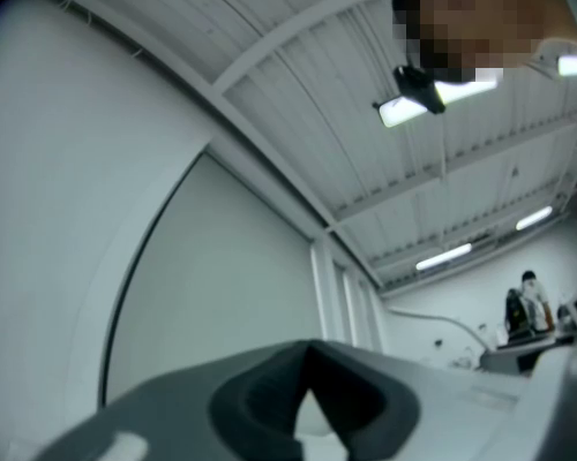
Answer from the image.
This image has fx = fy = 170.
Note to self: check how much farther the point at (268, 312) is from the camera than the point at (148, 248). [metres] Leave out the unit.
0.39

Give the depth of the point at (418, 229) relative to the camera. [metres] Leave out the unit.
2.45

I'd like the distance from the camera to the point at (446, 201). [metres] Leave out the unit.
1.97

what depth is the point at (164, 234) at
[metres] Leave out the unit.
0.76

